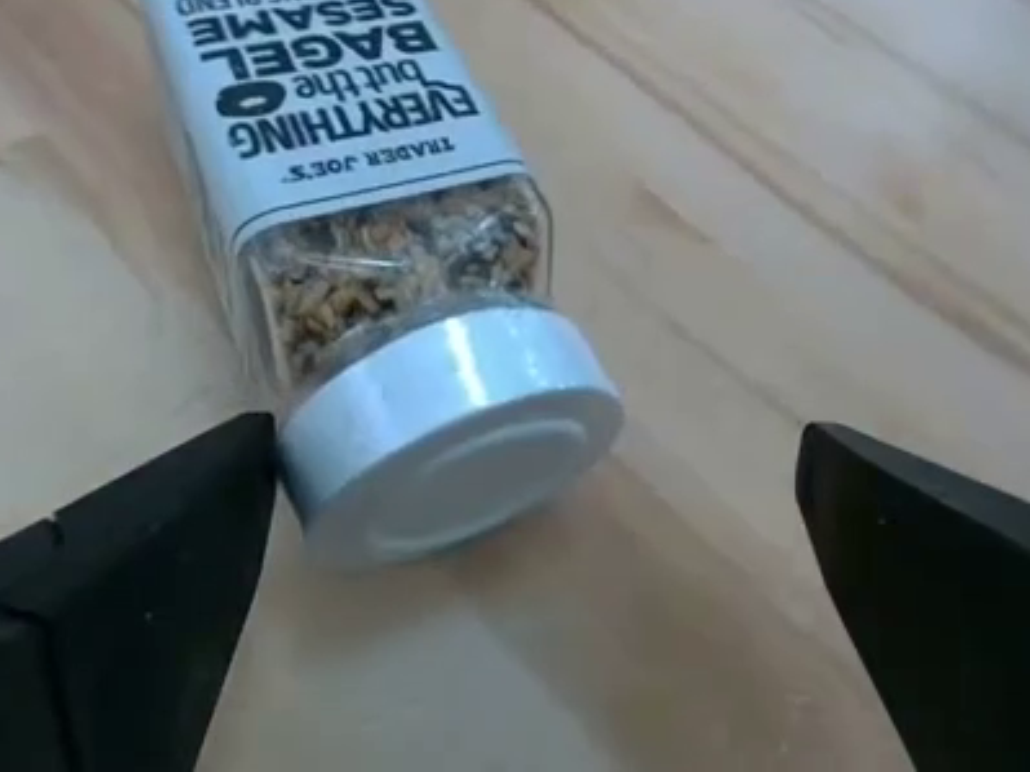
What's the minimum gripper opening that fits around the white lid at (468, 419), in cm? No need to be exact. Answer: 4 cm.
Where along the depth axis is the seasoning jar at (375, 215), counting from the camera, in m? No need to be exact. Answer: 0.11 m.
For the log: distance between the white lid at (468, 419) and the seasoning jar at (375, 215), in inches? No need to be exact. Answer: 1 in.
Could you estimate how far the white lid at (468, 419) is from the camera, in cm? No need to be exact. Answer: 9 cm.
